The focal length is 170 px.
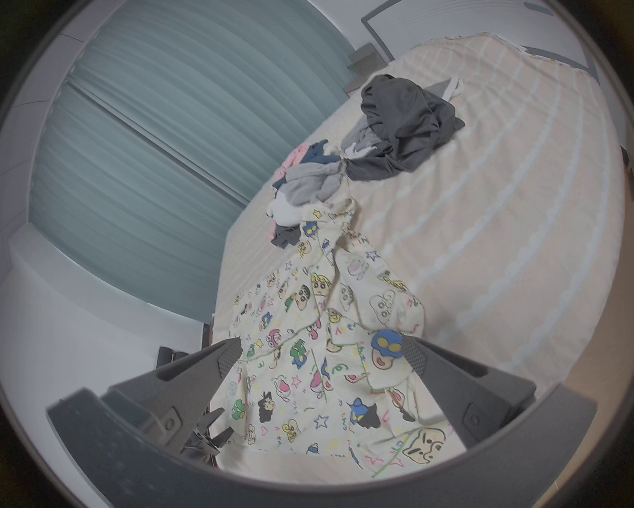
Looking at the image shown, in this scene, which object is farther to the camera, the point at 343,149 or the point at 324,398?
the point at 343,149

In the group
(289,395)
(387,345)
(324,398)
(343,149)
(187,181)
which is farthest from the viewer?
(187,181)

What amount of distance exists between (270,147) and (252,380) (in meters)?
1.49

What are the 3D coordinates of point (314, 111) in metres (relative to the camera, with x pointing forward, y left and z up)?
(1.183, 0.016, 1.203)

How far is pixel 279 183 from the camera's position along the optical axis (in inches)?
21.65

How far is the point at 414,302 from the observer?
19.9 cm

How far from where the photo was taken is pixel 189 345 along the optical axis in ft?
5.01

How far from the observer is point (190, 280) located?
157.2 cm

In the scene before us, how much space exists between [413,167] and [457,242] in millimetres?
195

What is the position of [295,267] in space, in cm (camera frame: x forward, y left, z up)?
(42.0, 5.2, -3.2)

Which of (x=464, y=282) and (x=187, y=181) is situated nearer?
(x=464, y=282)

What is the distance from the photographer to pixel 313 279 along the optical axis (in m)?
0.31

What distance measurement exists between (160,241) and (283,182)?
152.5cm

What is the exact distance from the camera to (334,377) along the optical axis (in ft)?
0.63

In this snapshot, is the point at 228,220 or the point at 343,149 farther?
the point at 228,220

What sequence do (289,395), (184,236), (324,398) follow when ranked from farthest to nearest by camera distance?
(184,236) > (289,395) > (324,398)

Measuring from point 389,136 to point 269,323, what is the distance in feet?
1.63

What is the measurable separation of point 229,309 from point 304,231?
0.47 meters

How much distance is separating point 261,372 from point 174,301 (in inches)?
77.93

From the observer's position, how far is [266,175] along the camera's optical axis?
1.34 meters

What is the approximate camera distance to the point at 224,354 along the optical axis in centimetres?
7.2

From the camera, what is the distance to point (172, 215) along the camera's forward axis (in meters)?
1.19

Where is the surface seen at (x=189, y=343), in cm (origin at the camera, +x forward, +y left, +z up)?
(154.4, 147.0, -102.7)
